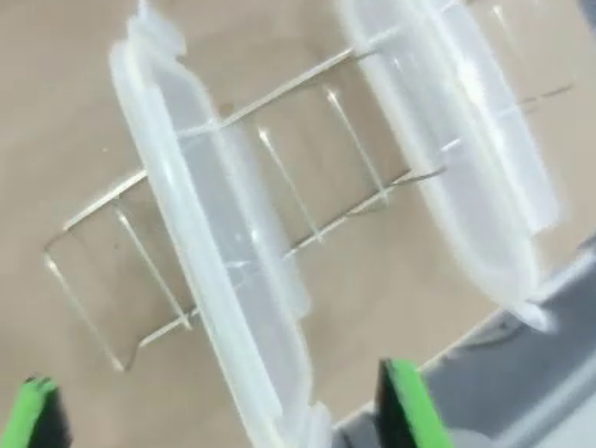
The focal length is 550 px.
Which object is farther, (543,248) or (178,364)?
(543,248)

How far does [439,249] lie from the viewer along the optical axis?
0.390 metres

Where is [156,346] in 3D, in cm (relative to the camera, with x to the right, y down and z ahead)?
(-9.1, 7.9, 34.4)

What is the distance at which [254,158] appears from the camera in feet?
1.169

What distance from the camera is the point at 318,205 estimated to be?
367 mm

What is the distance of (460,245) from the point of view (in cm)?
39.4

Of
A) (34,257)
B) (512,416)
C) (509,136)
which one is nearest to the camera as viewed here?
(34,257)

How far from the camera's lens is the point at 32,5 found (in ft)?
1.049

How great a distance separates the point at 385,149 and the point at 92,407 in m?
0.264

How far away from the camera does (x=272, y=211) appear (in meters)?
0.359

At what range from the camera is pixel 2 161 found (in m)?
0.317

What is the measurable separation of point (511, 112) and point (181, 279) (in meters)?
0.274

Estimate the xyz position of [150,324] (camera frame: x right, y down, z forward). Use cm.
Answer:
(-9.4, 6.4, 34.2)

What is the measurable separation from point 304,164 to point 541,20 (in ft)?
0.797

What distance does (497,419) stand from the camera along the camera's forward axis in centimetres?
154.9

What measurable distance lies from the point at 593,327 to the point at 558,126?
4.921ft

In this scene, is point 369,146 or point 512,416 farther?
point 512,416
